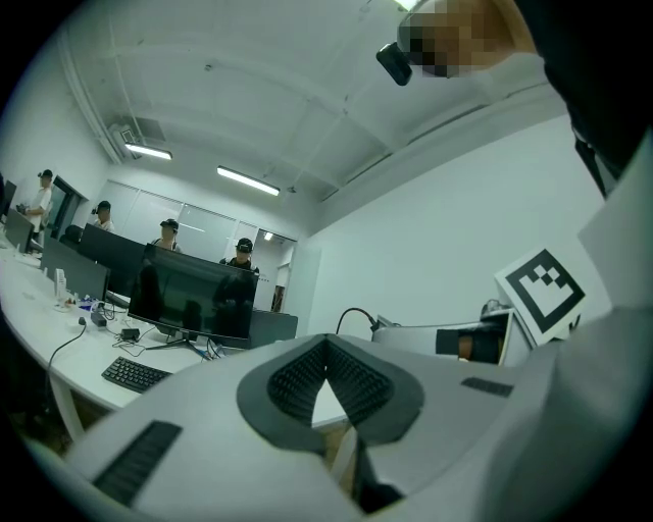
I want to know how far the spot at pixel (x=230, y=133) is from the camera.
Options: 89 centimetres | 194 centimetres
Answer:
194 centimetres
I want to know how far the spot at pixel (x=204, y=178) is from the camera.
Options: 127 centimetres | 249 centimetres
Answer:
249 centimetres
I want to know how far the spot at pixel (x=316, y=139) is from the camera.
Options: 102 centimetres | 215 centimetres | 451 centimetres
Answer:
215 centimetres
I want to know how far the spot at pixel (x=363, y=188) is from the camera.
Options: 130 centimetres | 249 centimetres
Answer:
249 centimetres
